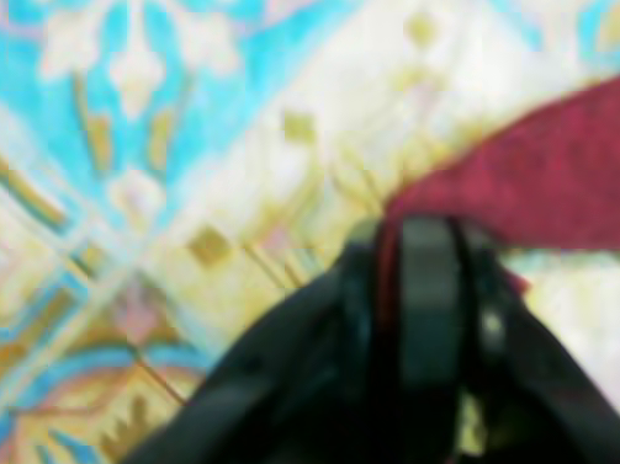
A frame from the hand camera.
Give the depth of the point at <207, 348> relative to the camera. I need it in cm. Just the number.
Answer:
15.5
If I'm looking through this camera, how far away is the point at <217, 185> (cm)? Just the number.
Answer:
15.7
please estimate depth for the point at <90, 101>
I need it in cm. Just the number.
Answer:
16.3
What's the front-to-back distance from the point at <231, 460> to the point at <290, 48>, relative to the camera (cm)? Just the number.
Answer:
8.6
At what distance from the camera does the point at <253, 32> appear (cm)? Just the number.
Answer:
15.8
distance from camera to the point at <387, 180> (cm)? Just the number.
Answer:
15.1
How much is the distance from the point at <217, 185> to the point at <387, 180> (cm)? Just the number.
Answer:
3.8
